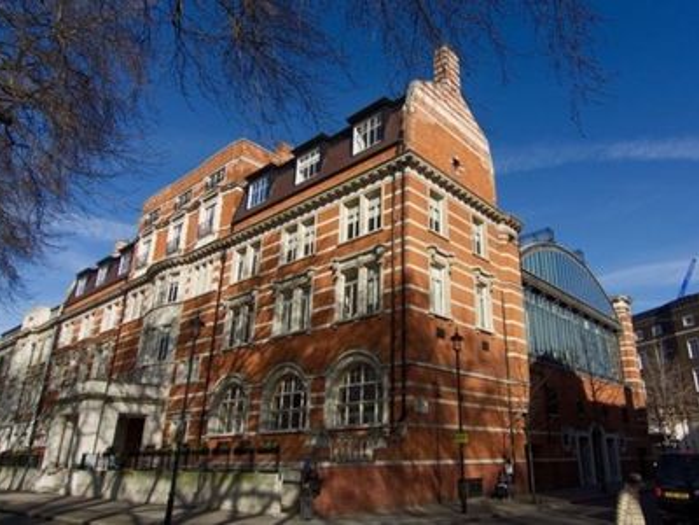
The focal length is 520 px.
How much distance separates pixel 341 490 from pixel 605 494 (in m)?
14.9

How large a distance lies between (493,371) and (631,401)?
1923cm

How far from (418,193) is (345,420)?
9182mm

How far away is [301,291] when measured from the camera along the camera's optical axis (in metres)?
23.2

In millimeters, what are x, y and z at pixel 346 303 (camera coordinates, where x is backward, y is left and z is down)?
(-21106, 43, 1654)

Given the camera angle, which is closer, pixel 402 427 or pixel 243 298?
pixel 402 427

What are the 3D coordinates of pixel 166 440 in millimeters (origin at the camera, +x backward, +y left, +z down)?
(-27318, 8969, 8858)

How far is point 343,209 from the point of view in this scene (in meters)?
22.7

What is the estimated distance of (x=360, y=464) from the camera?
1561 cm

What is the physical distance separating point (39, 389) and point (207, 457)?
82.8 feet

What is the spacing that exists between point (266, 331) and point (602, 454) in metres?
20.8

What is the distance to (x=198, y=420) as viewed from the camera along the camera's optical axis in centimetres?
2581

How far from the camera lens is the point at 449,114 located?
24590 millimetres

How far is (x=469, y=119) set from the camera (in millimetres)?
26136

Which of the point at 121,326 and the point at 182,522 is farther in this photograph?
the point at 121,326

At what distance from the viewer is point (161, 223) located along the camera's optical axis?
117ft

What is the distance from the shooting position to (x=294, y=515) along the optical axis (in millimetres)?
14874

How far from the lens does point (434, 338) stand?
19.2m

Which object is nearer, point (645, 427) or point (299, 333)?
point (299, 333)

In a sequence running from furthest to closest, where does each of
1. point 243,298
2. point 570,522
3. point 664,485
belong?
point 243,298, point 570,522, point 664,485

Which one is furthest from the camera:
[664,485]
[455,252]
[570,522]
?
[455,252]

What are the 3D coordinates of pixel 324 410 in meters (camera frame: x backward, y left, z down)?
(-19.56, 0.88, 5.49)

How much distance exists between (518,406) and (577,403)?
832cm
